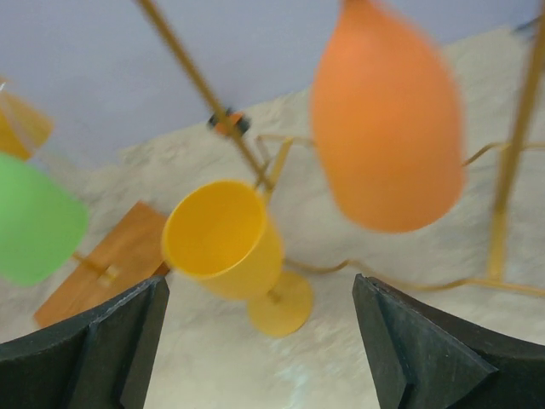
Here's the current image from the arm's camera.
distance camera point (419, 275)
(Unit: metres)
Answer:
0.36 metres
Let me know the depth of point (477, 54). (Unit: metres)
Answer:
0.50 metres
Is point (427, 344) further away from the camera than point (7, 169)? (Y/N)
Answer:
N
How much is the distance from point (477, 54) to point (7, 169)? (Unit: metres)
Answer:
0.55 metres
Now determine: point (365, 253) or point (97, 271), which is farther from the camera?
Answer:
point (97, 271)
